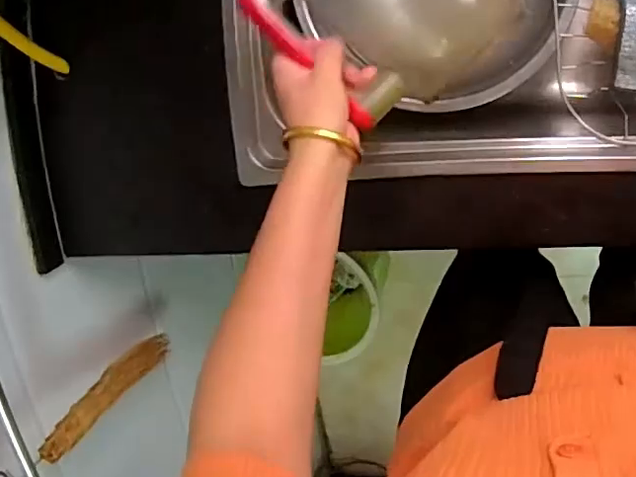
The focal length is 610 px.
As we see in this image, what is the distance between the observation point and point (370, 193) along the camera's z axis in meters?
0.713

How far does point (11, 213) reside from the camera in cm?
64.0

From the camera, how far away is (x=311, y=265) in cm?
42.5

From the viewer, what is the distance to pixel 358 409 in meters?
1.555

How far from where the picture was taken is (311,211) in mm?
430

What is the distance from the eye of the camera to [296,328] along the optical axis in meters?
0.405

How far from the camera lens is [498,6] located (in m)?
0.544
